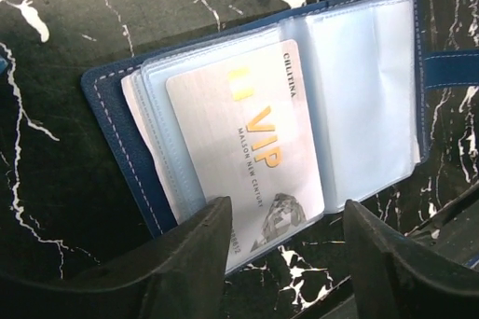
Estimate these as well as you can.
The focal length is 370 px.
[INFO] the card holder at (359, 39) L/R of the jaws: Right
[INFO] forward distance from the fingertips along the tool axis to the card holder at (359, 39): 6.6 cm
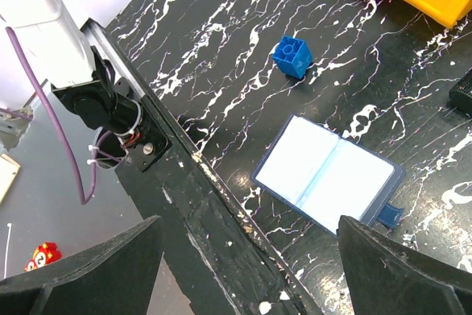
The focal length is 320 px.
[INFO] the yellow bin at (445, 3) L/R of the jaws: Right
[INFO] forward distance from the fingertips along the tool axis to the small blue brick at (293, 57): 29.2 cm
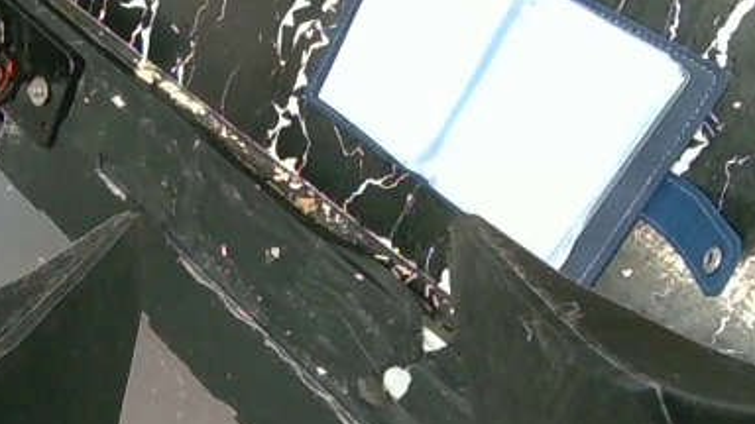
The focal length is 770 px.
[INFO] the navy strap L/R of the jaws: Right
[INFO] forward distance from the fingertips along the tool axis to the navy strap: 7.7 cm
